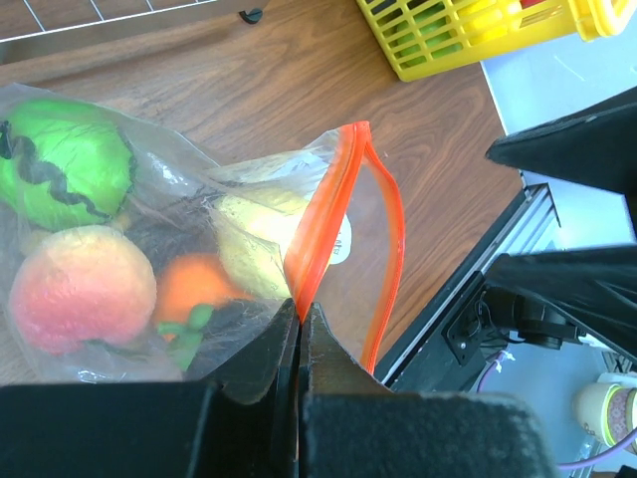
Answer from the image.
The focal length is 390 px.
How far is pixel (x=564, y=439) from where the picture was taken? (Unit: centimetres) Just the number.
76.4
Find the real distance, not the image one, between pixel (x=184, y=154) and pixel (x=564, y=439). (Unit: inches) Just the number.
34.3
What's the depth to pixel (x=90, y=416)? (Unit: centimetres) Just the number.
3.3
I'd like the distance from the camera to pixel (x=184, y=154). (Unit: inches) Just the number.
13.9
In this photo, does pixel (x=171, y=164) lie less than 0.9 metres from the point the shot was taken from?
yep
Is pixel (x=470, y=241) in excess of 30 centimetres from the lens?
yep
